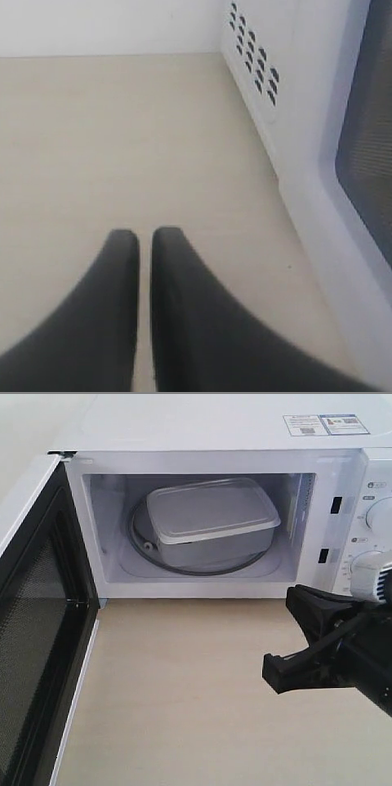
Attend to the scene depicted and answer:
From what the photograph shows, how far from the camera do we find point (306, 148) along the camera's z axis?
38.5 cm

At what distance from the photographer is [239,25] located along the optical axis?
0.539 meters

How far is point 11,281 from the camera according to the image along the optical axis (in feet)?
1.202

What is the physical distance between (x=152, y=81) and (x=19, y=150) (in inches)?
7.27

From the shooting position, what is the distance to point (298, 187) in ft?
1.331

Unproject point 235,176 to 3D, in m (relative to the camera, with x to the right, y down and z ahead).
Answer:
(0.032, -0.016, 0.475)

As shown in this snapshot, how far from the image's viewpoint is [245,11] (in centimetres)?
51.6

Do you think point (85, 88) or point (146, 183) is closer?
point (146, 183)

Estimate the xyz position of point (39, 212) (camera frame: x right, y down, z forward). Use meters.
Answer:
(-0.119, 0.012, 0.423)

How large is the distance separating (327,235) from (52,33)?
1.335 feet

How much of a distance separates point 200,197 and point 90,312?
1.213 feet

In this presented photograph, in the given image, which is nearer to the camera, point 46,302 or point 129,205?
point 46,302

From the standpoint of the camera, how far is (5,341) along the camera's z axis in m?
0.330

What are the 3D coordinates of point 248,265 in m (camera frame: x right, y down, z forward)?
(0.035, 0.047, 0.393)

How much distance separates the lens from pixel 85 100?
0.567 meters

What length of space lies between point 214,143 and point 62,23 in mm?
242

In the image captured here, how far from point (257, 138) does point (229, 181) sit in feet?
0.243

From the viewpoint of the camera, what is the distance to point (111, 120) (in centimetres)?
53.9

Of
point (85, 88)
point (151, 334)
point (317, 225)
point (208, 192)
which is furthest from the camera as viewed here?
point (85, 88)

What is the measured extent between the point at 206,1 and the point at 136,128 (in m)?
0.189

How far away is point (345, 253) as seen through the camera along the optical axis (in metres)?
0.340

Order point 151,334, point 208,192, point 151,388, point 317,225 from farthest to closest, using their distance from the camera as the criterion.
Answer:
point 208,192 → point 317,225 → point 151,388 → point 151,334
